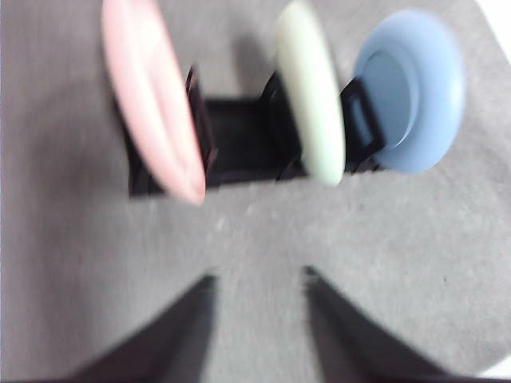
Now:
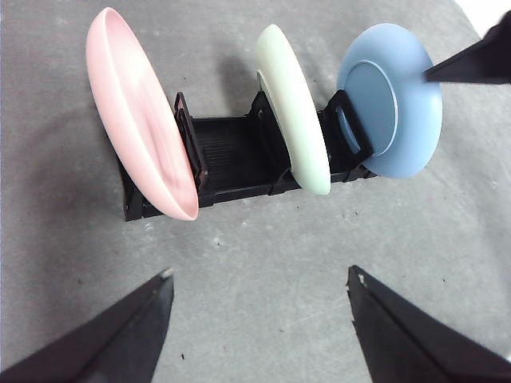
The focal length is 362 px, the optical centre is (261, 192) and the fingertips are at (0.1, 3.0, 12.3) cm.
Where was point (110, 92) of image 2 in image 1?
[125, 56]
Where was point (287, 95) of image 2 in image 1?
[307, 76]
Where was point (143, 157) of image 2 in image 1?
[155, 129]
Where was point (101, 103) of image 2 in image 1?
[114, 69]
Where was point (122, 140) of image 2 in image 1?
[135, 109]
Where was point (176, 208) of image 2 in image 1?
[186, 187]
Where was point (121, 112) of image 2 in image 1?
[136, 78]
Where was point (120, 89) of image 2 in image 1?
[136, 56]
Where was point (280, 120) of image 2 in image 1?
[297, 102]
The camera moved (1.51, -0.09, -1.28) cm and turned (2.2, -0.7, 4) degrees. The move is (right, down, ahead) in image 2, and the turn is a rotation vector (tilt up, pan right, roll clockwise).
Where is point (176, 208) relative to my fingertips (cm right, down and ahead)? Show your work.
In image 1: (186, 187)
Lens distortion: small
With the camera's turn undone = (186, 187) rotated by (-2.2, 0.7, -4) degrees = (191, 206)
Shift in x = 191 − 176 = 15 px
Pixels from centre = 191 − 261 = -70 px
Depth = (focal length × move right − pixels from centre × move ahead) ÷ shift = (362 × 1.51 − (-70) × (-1.28)) ÷ 15 = (546.62 − 89.6) ÷ 15 = 457.02 ÷ 15 = 30.5 cm
Right of the camera = (x − centre x) × depth ÷ focal length = (176 − 261) × 30.5 ÷ 362 = -7.2 cm
Down from the camera = (y − centre y) × depth ÷ focal length = (208 − 192) × 30.5 ÷ 362 = 1.3 cm
Offset = (right, down, depth) − fingertips = (-7.2, 1.3, 30.5) − (0.1, 3.0, 12.3) = (-7.3, -1.7, 18.2) cm
Between the fingers? no
